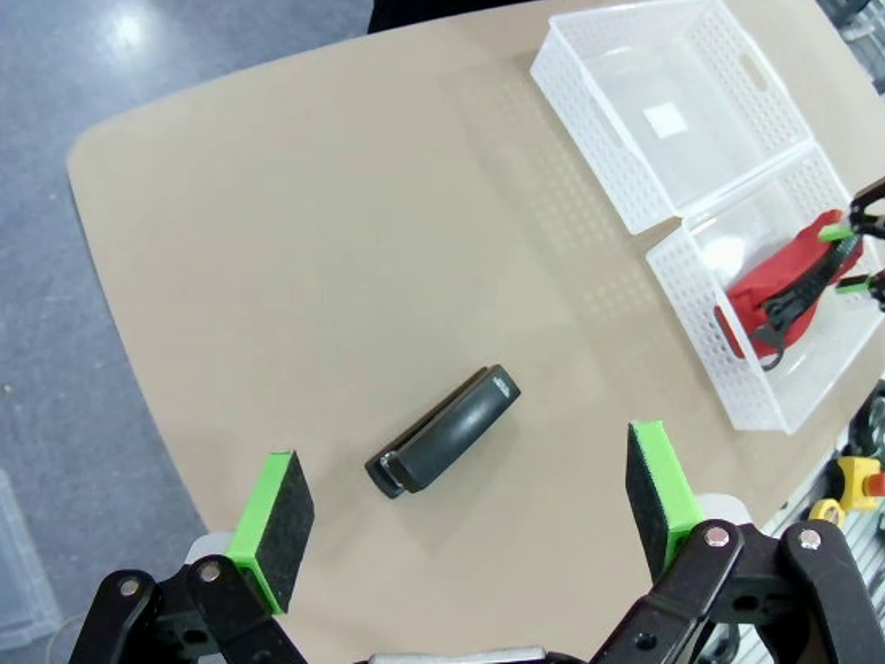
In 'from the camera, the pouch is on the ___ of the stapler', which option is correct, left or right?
right

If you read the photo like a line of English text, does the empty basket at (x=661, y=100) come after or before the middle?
after

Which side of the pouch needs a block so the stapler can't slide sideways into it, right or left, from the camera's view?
left

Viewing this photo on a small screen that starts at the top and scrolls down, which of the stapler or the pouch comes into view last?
the stapler

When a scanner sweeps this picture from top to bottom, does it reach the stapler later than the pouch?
yes

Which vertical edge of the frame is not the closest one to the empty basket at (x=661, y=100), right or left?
left

